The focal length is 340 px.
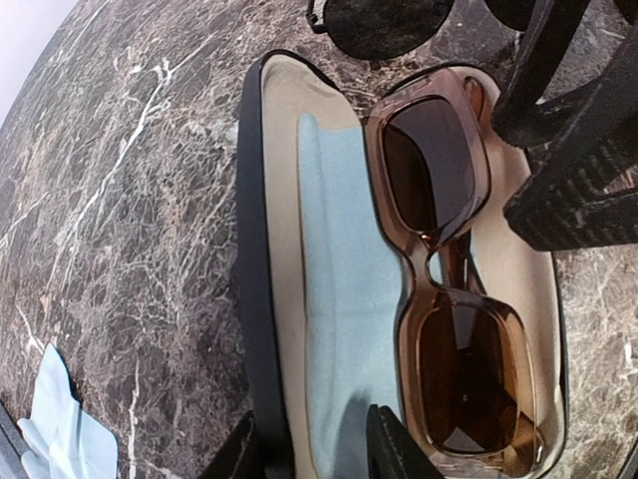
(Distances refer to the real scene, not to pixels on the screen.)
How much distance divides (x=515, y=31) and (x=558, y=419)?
18.7cm

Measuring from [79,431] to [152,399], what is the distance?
0.081 meters

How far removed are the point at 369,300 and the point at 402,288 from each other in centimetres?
1.2

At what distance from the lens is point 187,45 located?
8.38 inches

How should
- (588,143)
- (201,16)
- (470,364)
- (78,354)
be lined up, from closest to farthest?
(588,143), (470,364), (78,354), (201,16)

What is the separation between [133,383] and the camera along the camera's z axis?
0.166 m

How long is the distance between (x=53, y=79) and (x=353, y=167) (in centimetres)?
40.4

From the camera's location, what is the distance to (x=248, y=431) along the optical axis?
0.253 feet

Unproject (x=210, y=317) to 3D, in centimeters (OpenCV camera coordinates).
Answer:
(-4.8, 3.7, 15.8)

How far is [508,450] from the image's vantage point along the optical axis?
8.8 centimetres

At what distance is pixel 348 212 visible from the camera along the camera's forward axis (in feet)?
0.385

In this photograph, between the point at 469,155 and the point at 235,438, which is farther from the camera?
the point at 469,155

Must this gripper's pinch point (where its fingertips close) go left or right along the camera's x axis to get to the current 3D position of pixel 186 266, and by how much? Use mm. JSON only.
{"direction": "left", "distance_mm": 66}

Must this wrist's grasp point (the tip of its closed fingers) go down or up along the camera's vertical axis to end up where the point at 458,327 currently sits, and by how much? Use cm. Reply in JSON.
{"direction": "up", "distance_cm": 2.6}

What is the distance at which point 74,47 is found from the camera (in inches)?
11.76

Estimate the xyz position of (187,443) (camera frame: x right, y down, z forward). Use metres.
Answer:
(-0.063, 0.104, 0.148)

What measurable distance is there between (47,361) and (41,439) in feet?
0.233

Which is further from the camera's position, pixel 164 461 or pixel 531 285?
pixel 164 461

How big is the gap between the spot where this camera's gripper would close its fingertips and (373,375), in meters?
0.024

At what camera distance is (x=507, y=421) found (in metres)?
0.089

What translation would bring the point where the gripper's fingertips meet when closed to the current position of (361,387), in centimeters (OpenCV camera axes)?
(1.4, -0.7, 0.9)

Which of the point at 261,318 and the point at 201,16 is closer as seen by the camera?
the point at 261,318

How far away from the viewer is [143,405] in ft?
0.527

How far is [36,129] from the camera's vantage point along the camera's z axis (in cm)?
28.0

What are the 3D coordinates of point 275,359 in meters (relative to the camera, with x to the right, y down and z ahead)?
(-0.008, 0.028, 0.077)

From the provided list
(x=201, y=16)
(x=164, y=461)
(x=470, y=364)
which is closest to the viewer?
(x=470, y=364)

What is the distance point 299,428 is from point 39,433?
0.263m
